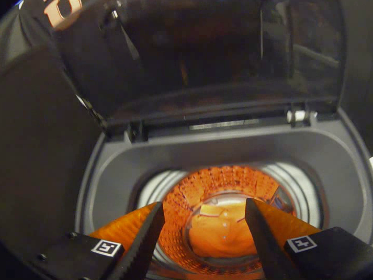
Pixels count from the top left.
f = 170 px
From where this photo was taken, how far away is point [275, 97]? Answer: approx. 21.6 cm
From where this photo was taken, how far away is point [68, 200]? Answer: approx. 21.3 cm
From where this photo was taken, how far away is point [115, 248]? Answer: approx. 6.9 cm
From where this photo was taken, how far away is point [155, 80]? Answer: approx. 23.2 cm
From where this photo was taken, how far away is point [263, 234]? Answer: approx. 8.6 cm
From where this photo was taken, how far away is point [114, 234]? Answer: approx. 9.1 cm
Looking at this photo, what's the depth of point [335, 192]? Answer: approx. 15.5 cm
